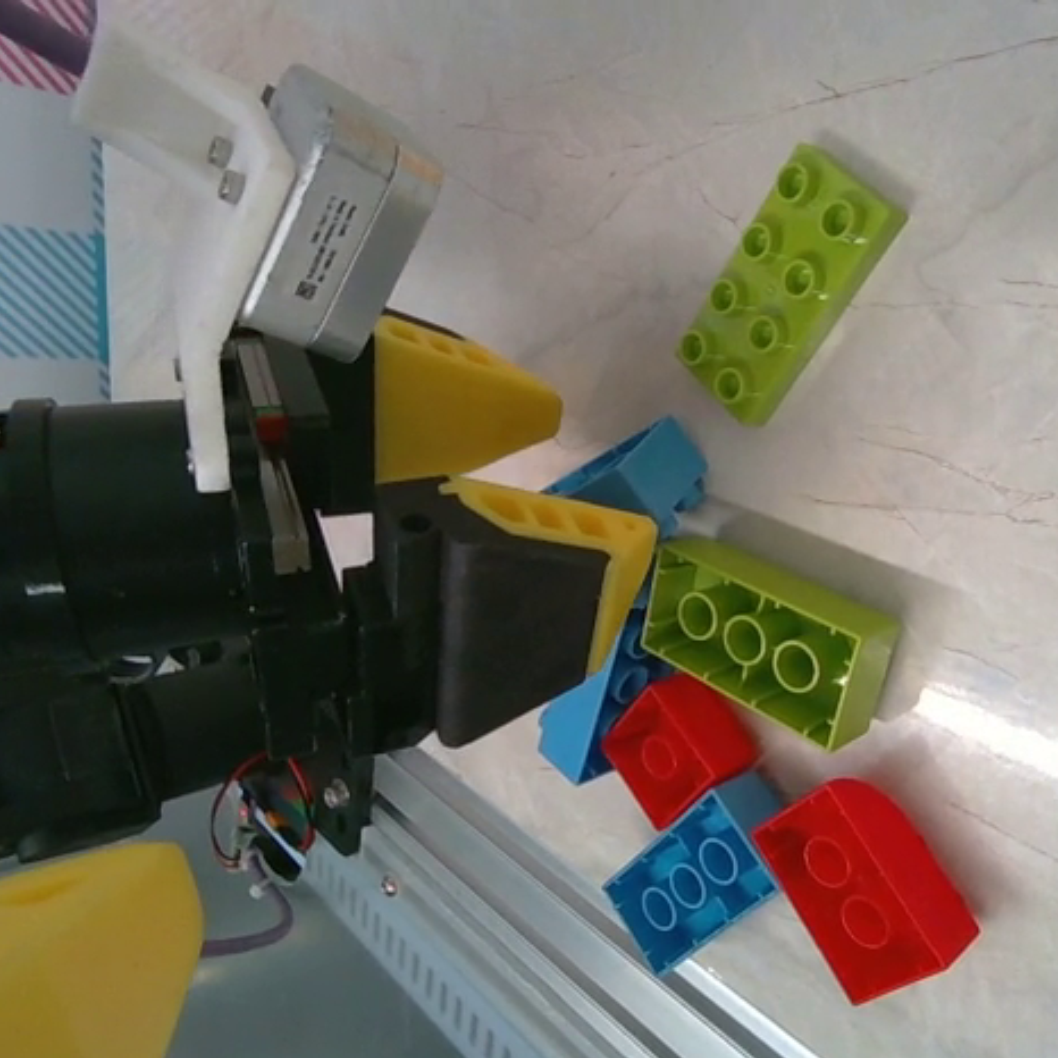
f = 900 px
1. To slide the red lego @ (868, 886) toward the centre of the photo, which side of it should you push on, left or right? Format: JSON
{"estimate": "right"}
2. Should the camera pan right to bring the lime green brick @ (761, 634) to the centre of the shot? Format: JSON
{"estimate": "yes"}
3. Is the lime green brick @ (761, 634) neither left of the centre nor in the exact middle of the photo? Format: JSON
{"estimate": "yes"}
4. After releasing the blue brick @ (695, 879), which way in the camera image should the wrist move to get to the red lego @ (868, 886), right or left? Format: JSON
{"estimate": "right"}
